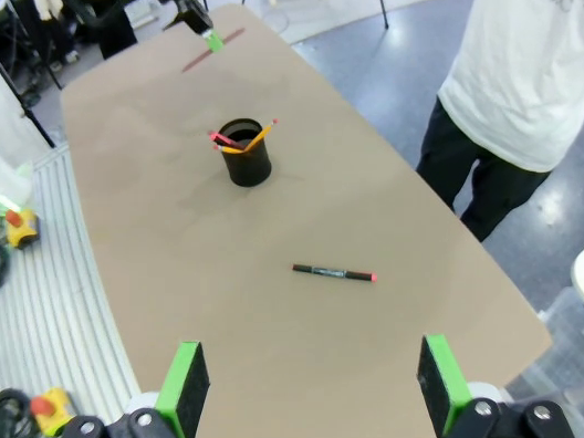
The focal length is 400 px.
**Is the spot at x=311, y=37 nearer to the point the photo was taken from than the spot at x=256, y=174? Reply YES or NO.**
NO.

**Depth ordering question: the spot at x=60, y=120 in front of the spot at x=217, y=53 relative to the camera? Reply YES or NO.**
NO.

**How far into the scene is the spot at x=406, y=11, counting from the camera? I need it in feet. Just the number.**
8.4

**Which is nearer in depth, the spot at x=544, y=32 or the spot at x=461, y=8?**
spot at x=544, y=32

